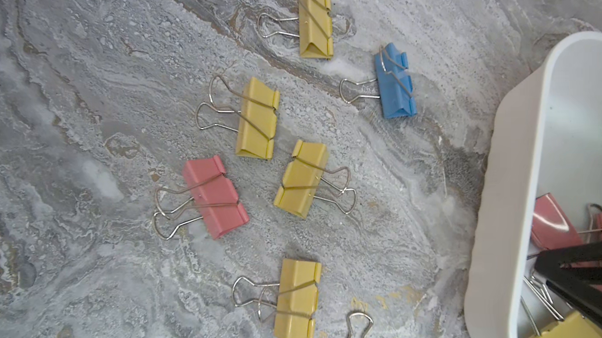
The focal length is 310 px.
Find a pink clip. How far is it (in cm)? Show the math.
Pixel: (214, 190)
Endpoints: (196, 159), (231, 230)
Size in pixels = sqrt((231 - 196)^2 + (230 - 159)^2) = 79 px
Actual size: about 5.0 cm
Depth = focal length * actual size / size in pixels = 310 * 5.0 / 79 = 19.6 cm
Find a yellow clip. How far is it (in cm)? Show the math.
Pixel: (301, 273)
Endpoints: (277, 299), (317, 304)
Size in pixels = sqrt((317 - 277)^2 + (304 - 299)^2) = 40 px
Actual size: about 2.8 cm
Depth = focal length * actual size / size in pixels = 310 * 2.8 / 40 = 21.7 cm
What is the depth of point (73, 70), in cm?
21.1
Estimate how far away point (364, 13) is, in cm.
25.6
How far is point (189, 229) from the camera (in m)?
0.213
